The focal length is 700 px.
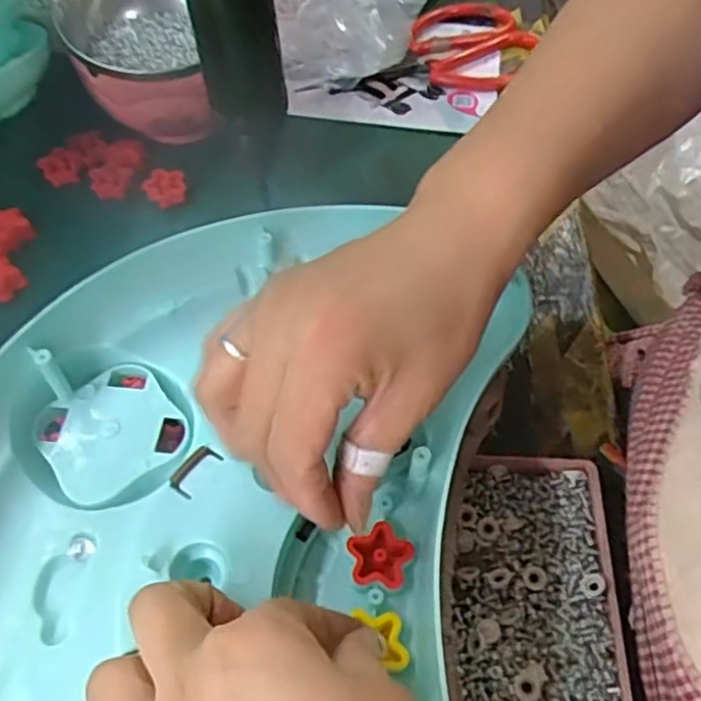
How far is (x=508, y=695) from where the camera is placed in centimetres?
27.1

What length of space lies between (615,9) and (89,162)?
0.325 meters

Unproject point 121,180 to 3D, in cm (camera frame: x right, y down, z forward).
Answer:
(-14.4, -10.7, 43.8)

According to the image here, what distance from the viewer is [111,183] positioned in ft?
1.430

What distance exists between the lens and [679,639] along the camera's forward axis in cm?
21.8

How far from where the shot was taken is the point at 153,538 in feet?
0.888

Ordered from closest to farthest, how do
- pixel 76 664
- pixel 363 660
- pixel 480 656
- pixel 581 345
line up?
pixel 363 660 < pixel 76 664 < pixel 480 656 < pixel 581 345

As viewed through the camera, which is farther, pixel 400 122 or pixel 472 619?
pixel 400 122

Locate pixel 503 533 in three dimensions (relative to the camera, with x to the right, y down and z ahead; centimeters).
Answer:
(6.9, 8.2, 31.5)

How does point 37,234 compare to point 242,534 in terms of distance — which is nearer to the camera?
point 242,534

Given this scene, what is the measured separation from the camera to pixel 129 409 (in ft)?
1.002

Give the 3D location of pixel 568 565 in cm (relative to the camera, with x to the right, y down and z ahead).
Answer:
(9.5, 9.3, 30.4)

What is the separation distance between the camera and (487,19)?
0.562 meters

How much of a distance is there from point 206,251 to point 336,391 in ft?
0.472

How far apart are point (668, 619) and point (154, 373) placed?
22.5 cm

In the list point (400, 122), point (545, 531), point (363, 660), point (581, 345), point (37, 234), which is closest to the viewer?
point (363, 660)

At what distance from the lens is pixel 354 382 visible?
21.3cm

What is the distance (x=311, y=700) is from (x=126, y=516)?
0.435 ft

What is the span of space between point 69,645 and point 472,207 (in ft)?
0.691

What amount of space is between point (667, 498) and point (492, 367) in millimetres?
80

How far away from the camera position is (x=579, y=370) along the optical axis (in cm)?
37.4

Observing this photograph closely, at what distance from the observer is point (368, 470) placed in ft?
0.788

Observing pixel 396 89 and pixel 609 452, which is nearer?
pixel 609 452
